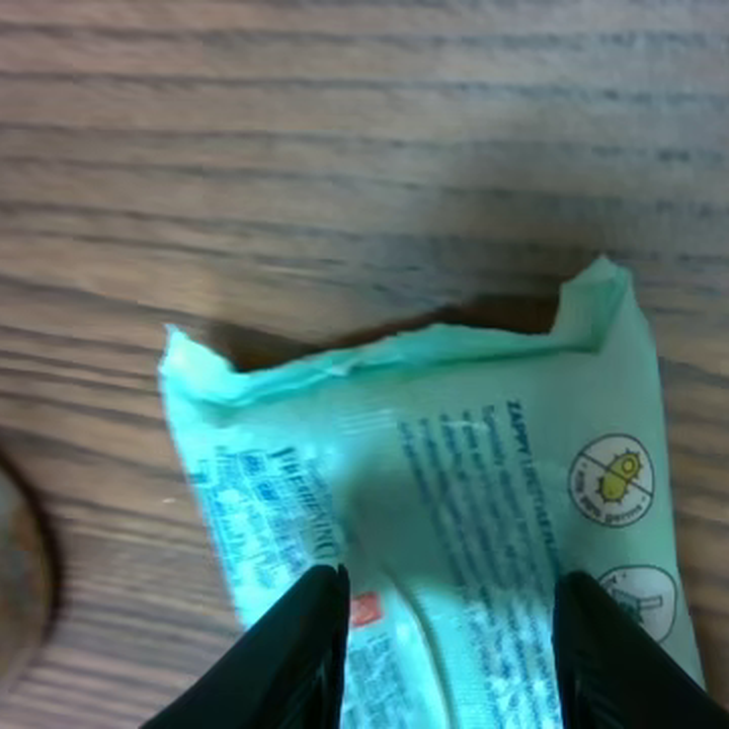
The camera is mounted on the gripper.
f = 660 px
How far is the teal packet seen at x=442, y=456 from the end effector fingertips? approximately 2.1 cm
